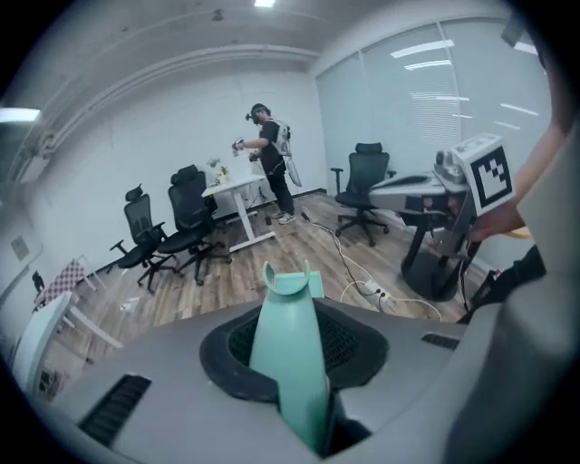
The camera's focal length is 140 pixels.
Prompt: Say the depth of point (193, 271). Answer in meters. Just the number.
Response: 1.374

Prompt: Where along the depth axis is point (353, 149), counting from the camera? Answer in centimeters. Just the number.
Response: 191.6

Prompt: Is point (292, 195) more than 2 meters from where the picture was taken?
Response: Yes

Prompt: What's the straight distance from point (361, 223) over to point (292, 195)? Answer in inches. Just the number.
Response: 68.3

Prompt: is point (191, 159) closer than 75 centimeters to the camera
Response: No

